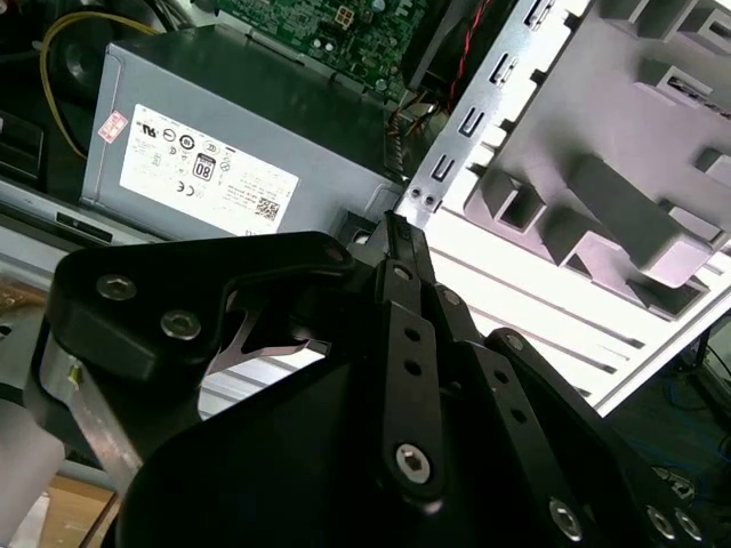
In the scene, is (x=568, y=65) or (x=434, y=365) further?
(x=568, y=65)

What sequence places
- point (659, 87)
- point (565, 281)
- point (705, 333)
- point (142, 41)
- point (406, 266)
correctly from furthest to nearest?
point (705, 333) → point (565, 281) → point (659, 87) → point (142, 41) → point (406, 266)

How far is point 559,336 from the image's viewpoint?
0.46 metres

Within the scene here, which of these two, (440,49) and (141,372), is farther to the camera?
(440,49)

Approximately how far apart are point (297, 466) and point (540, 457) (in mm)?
40

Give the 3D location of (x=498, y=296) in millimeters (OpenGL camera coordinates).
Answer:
(129, -24, -432)

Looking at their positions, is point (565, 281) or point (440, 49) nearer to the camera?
point (440, 49)

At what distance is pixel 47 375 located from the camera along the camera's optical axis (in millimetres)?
79

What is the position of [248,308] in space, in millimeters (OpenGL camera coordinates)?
(-25, -8, -99)

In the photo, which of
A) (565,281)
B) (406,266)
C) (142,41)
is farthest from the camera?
(565,281)

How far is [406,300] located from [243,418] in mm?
52

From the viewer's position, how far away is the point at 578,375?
482 mm

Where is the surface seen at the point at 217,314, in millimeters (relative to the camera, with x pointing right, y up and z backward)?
(-26, -8, -81)

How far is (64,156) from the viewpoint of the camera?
26.1cm

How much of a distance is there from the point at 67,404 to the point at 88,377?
12mm

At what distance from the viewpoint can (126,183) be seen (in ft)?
0.71

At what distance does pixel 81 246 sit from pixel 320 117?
0.451 feet

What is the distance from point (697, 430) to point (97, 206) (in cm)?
212.7

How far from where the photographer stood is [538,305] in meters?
0.44

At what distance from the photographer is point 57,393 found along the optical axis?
79 mm

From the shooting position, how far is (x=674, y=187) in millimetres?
360

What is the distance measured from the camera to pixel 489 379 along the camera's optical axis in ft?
0.29

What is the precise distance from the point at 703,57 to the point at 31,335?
624 millimetres
